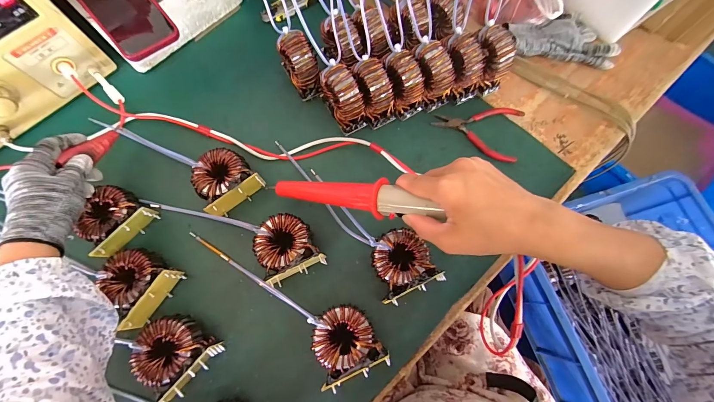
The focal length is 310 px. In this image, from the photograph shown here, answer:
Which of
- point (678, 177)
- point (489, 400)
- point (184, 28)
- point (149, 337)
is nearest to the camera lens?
point (149, 337)

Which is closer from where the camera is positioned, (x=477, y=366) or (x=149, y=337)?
(x=149, y=337)

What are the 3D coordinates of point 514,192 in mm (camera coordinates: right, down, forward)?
(127, -7, 250)

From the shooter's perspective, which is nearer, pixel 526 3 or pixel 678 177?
pixel 526 3

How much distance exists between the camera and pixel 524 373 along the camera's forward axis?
1.572 feet

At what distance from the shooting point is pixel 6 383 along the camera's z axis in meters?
0.23

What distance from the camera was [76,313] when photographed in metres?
0.30

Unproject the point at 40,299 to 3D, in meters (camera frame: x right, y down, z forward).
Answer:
(-0.266, 0.082, 0.260)

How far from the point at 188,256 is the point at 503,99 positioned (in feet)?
1.60

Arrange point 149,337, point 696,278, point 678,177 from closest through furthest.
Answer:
point 696,278, point 149,337, point 678,177

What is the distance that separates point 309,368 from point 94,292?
23.1 cm

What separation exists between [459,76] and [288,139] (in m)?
0.25

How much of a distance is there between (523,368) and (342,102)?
1.587 ft

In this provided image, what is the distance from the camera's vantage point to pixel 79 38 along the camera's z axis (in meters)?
0.42

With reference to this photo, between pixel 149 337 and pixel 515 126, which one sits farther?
pixel 515 126

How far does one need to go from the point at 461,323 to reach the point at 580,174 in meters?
0.27

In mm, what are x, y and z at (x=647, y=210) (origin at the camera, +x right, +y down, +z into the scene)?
(702, 22, 752)

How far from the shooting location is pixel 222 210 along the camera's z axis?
0.41 meters

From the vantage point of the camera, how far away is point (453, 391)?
1.453ft

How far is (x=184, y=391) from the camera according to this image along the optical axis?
1.137 feet

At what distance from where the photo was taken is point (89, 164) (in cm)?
36.7

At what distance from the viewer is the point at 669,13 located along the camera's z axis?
1.416 feet

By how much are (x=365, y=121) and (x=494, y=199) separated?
0.24m
